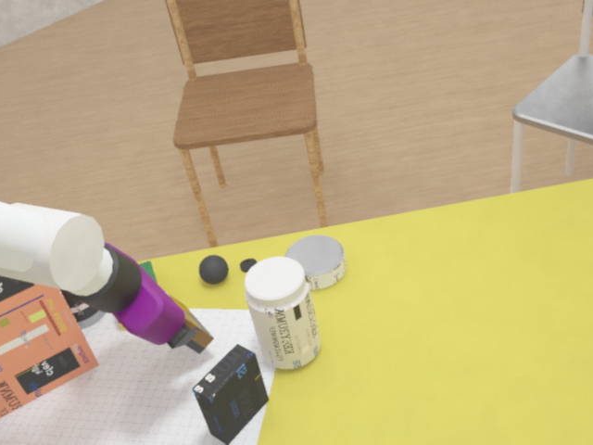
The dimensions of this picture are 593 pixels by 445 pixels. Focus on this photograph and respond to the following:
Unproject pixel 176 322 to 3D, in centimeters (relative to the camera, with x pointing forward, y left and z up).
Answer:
(75.0, 13.0, -10.8)

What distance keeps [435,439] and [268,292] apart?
0.247 m

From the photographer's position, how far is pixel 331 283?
0.954 meters

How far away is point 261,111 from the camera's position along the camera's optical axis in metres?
2.128

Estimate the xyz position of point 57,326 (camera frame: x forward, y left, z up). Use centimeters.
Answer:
(85.0, 29.0, -12.7)

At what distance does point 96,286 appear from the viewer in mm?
673

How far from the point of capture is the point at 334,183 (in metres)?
2.561

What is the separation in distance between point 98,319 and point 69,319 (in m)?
0.124

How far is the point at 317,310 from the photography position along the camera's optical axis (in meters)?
0.931

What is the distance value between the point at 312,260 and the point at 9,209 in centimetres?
46.7

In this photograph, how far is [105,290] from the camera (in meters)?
0.680

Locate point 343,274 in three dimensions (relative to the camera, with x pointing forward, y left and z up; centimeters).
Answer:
(96.8, -6.6, -7.4)

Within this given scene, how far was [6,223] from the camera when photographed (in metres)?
0.557

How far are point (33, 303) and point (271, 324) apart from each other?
279 mm

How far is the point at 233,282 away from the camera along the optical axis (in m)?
0.999

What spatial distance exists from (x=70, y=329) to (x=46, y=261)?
0.301 metres

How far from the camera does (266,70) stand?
7.655 feet
